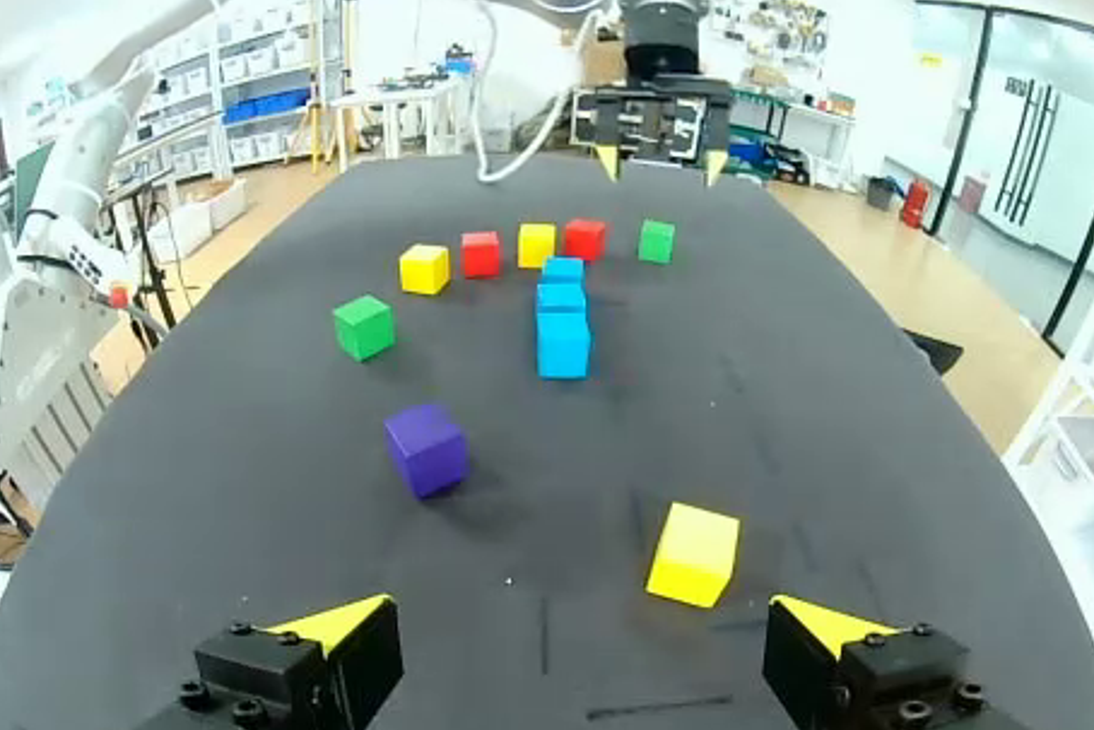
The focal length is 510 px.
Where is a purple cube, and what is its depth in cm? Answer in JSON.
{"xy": [427, 444], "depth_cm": 22.3}
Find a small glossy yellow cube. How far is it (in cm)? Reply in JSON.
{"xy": [533, 244], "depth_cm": 41.8}
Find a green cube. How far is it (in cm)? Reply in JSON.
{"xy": [362, 324], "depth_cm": 29.7}
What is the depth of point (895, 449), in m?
0.301
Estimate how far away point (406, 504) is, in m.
0.233
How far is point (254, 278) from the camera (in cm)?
39.2
